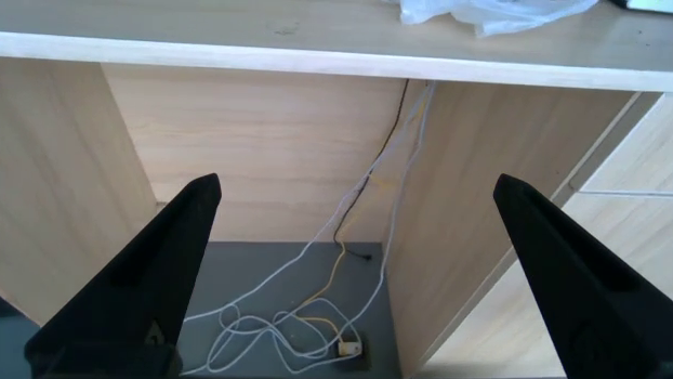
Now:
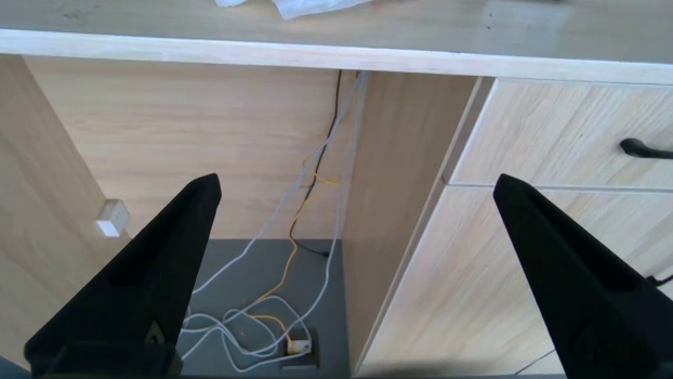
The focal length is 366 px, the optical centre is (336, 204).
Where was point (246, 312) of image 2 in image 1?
[294, 314]
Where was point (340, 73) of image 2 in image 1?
[407, 81]
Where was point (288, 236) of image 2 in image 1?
[332, 239]
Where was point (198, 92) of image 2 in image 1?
[265, 98]
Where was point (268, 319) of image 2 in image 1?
[319, 322]
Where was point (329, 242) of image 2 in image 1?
[376, 245]
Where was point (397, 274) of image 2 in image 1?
[489, 276]
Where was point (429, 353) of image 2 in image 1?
[493, 354]
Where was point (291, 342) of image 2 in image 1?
[343, 344]
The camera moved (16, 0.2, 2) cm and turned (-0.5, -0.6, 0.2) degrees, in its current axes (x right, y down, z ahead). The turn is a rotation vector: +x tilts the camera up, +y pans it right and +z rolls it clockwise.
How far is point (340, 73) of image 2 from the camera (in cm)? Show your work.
In image 1: (407, 81)
Lens distortion: small
With the camera's turn undone = (407, 81) rotated by (0.5, 0.6, -0.2) degrees = (411, 77)
Parallax in x = 411 - 340 = 71 px
Pixels from centre = 411 - 336 = 75 px
Depth = (focal length * move right - pixels from centre * move ahead) / parallax = (366 * 16 - 75 * 2) / 71 = (5856 - 150) / 71 = 5706 / 71 = 80.4 cm
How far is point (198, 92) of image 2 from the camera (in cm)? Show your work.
In image 1: (265, 98)
Lens distortion: small
With the camera's turn undone = (265, 98) rotated by (0.5, 0.6, -0.2) degrees = (268, 95)
Parallax in x = 268 - 198 = 70 px
Pixels from centre = 268 - 336 = -68 px
Depth = (focal length * move right - pixels from centre * move ahead) / parallax = (366 * 16 - (-68) * 2) / 70 = (5856 - (-136)) / 70 = 5992 / 70 = 85.6 cm
